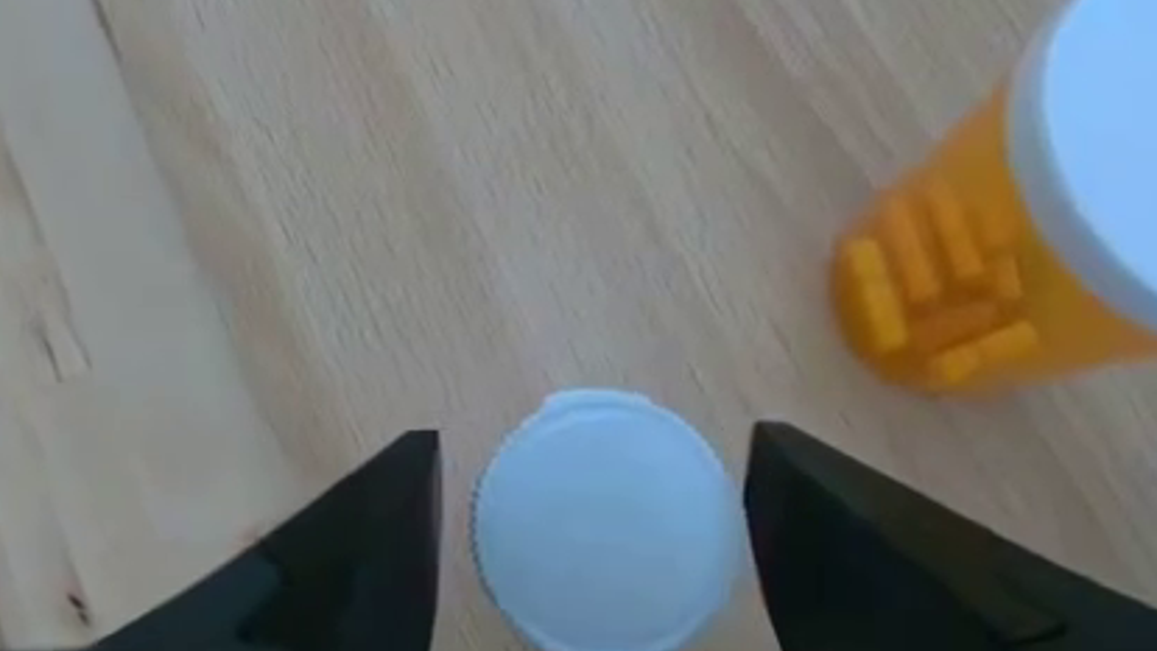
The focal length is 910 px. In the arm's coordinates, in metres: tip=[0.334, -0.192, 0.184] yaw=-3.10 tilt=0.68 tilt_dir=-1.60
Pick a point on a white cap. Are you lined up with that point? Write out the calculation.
White cap: pixel (610, 529)
Where the gripper would land if lowered vertically: (603, 466)
Error right in the picture: about -0.001 m
Error up in the picture: about -0.009 m
Picture right, in the arm's axes = (cos(yaw), sin(yaw)) = (cos(-3.10), sin(-3.10)) = (-0.999, -0.042)
Picture up, in the arm's axes = (-sin(yaw), cos(yaw)) = (0.042, -0.999)
Move = error right * picture right + error up * picture up = -0.001 * (-0.999, -0.042) + (-0.009) * (0.042, -0.999) = (0.001, 0.009) m
Target = tip + move = (0.334, -0.192) + (0.001, 0.009) = (0.335, -0.183) m
Length of the move = sqrt(0.001^2 + 0.009^2) = 0.009 m
Lined up (within 0.02 m)? 0.009 < 0.02, so yes
